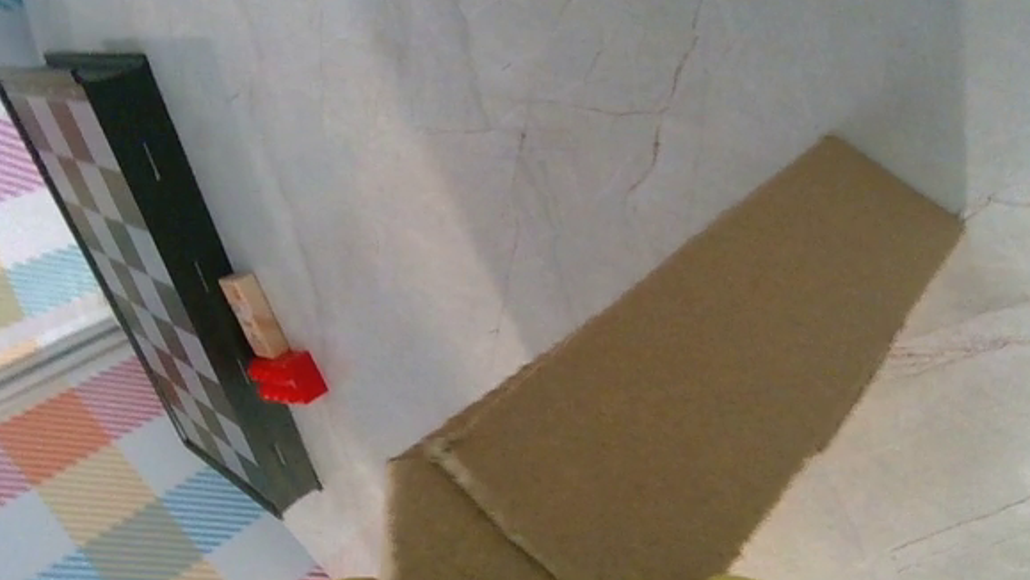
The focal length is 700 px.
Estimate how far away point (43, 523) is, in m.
0.733
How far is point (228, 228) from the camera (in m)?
0.456
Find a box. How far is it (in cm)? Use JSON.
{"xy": [566, 516], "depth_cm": 9.4}
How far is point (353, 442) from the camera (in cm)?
49.7
